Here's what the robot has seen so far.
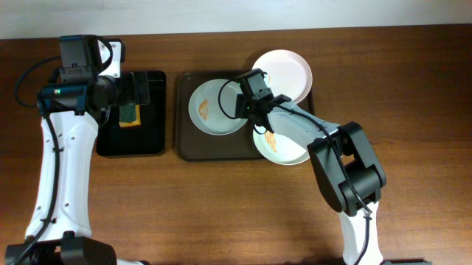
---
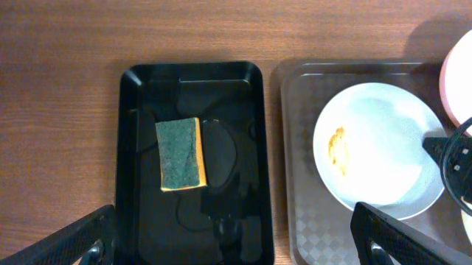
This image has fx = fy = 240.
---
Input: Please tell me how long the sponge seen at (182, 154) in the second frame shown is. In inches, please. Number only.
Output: 3.5
